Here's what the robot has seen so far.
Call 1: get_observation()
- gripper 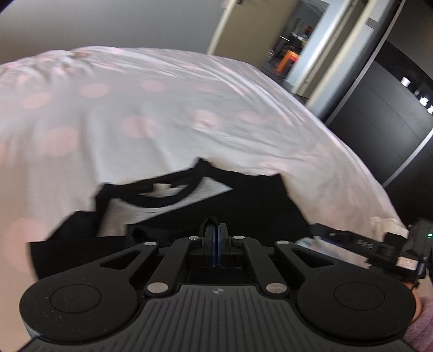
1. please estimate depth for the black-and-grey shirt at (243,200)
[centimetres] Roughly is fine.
26 cm
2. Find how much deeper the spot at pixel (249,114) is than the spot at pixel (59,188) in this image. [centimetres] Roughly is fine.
23 cm
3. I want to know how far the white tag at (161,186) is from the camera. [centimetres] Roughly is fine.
23 cm
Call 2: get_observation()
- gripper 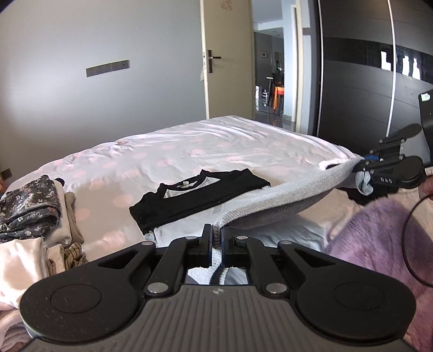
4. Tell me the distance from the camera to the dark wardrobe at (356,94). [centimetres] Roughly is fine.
137 cm
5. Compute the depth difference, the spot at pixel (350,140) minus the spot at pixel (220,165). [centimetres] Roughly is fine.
84 cm
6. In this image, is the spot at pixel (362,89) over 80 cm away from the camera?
yes
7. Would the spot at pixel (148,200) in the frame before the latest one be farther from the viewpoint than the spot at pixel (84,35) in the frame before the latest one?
no
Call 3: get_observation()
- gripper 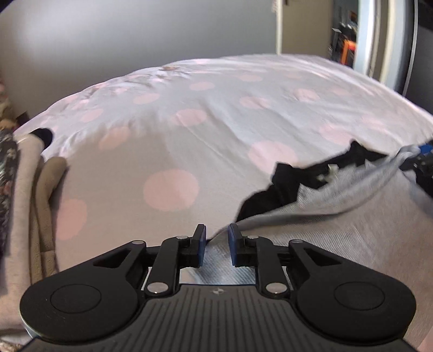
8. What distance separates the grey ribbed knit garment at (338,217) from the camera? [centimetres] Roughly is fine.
18 cm
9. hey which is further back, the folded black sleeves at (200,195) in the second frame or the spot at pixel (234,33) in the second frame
the spot at pixel (234,33) in the second frame
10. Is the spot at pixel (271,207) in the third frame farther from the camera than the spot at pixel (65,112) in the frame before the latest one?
no
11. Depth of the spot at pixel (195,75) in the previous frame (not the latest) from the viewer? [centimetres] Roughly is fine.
188 cm
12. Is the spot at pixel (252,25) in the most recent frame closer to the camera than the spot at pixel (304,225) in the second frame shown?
no
